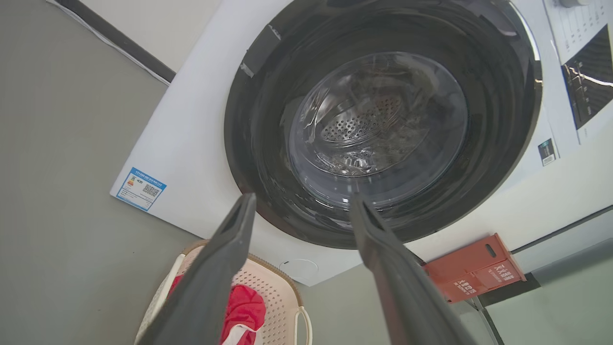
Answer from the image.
What is the depth value of the laundry basket at <276, 297>, in meters? Return JSON.
Answer:
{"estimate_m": 0.523}
Between the spot at pixel <106, 34> and the spot at pixel <325, 183>, which is at greater depth? Return JSON.
Answer:
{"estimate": "spot at pixel <106, 34>"}
Tell me the distance from the viewpoint to the spot at pixel <332, 148>. (in meters) Return JSON.
Answer:
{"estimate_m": 0.445}
